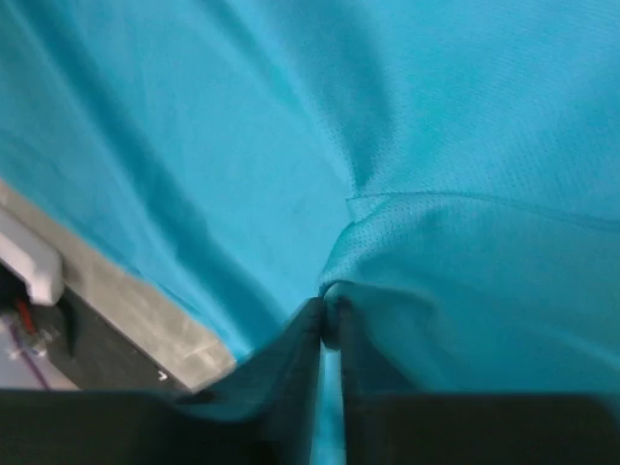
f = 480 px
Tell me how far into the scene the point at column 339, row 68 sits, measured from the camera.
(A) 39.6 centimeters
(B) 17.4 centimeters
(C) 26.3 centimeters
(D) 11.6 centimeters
(B)
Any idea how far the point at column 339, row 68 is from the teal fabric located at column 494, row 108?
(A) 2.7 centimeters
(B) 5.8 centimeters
(B)
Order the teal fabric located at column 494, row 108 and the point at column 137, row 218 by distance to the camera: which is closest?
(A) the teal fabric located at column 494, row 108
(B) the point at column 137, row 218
(A)
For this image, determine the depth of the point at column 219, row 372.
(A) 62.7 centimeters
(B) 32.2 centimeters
(B)
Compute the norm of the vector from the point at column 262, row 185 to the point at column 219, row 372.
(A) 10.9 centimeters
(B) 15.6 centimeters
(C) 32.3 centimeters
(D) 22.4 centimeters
(B)
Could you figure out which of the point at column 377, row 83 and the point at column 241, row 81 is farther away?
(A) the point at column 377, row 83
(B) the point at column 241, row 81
(B)
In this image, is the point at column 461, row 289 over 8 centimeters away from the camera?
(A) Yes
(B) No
(A)
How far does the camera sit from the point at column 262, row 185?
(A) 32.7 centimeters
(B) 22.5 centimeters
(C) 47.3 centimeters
(B)
